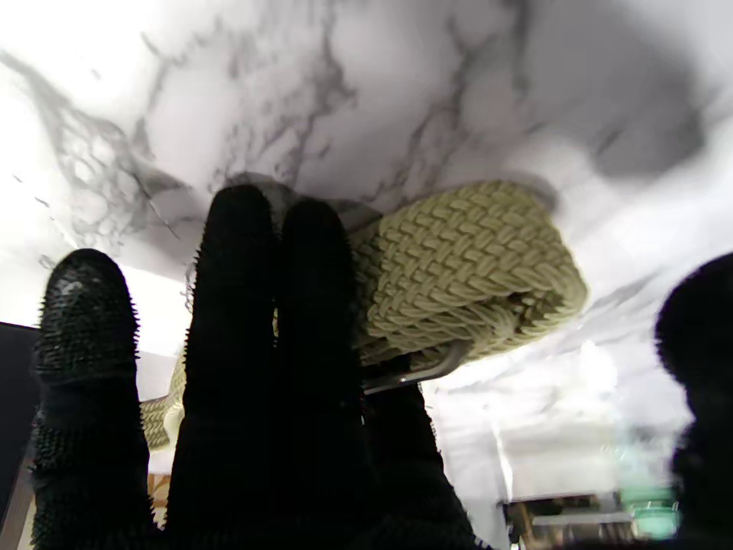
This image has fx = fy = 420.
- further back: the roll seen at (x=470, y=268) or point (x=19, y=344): point (x=19, y=344)
